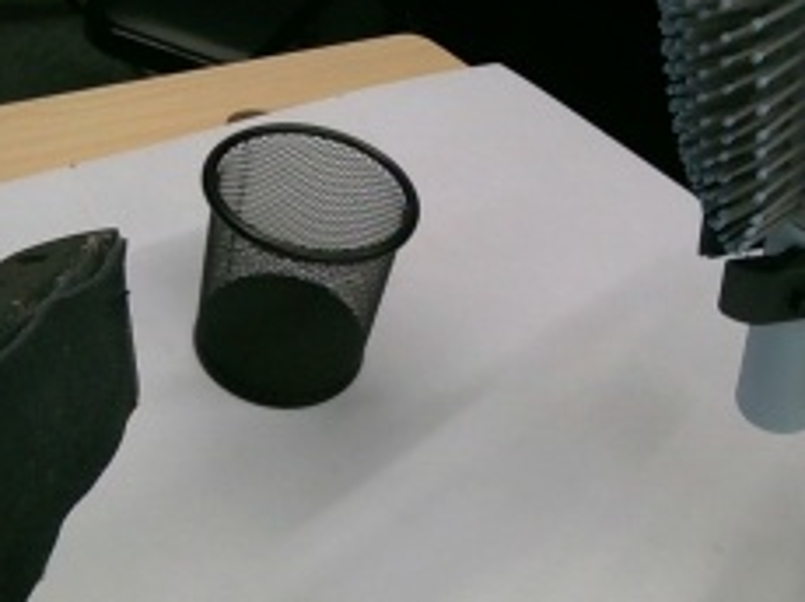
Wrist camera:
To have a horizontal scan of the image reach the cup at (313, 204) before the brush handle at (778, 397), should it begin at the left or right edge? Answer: left
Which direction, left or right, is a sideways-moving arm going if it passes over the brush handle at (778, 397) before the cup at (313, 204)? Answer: left
